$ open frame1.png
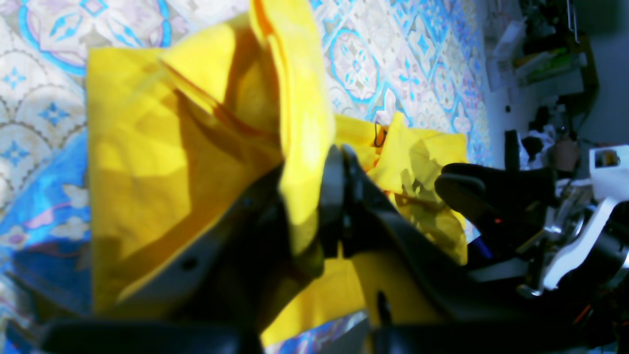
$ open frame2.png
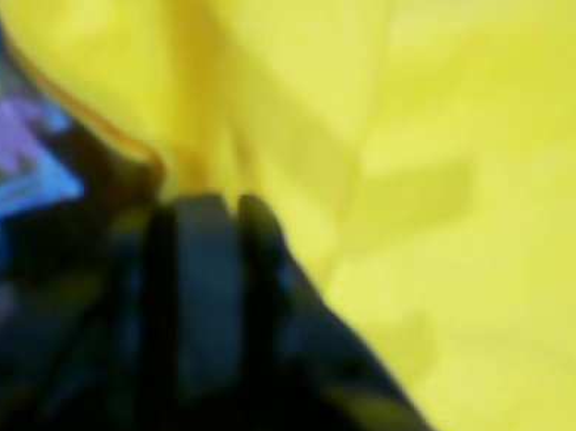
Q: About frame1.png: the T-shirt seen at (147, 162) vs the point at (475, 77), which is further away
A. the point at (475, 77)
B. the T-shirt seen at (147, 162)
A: A
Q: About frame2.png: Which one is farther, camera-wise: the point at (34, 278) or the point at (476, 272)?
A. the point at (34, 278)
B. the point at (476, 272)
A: B
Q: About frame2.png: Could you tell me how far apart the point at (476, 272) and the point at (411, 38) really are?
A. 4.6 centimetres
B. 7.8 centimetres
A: A
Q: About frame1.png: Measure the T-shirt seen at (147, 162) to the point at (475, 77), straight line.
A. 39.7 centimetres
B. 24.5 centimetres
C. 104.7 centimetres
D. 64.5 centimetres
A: D
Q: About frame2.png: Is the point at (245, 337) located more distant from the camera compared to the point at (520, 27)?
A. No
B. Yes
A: A
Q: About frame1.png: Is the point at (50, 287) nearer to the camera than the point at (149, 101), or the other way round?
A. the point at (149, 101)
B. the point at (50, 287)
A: B
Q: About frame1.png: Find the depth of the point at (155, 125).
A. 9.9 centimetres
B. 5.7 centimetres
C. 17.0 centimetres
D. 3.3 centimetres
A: C
